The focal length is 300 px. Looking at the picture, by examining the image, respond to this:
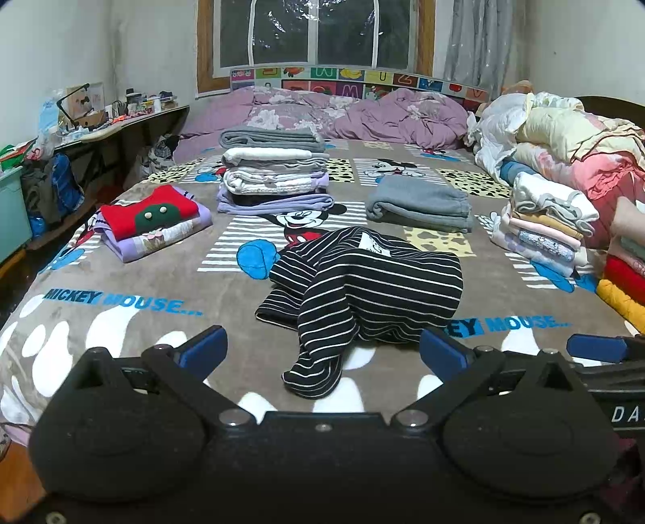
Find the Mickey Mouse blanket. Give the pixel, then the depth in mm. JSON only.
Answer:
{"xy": [120, 306], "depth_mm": 385}

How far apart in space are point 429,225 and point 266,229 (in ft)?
1.141

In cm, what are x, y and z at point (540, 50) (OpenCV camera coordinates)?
(140.0, -135.6, 118.8)

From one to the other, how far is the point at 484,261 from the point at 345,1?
177.3cm

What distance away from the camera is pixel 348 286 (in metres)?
0.321

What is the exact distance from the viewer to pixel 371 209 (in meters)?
0.629

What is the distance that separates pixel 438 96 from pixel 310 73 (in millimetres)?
774

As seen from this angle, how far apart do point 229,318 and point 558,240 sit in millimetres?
623

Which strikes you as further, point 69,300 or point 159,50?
point 159,50

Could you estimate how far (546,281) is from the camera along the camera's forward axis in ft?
1.548

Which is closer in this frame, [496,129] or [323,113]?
[496,129]

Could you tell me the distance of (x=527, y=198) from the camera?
48.9 centimetres

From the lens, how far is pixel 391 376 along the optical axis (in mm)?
327

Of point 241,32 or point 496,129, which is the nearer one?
point 496,129

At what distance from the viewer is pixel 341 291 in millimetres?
307

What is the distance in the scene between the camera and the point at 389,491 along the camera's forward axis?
0.132 feet

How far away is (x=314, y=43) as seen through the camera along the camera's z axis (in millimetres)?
1496

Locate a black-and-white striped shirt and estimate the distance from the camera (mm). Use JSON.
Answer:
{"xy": [363, 290], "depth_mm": 318}

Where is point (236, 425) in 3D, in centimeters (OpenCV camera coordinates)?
(-1.9, 3.5, 5.6)
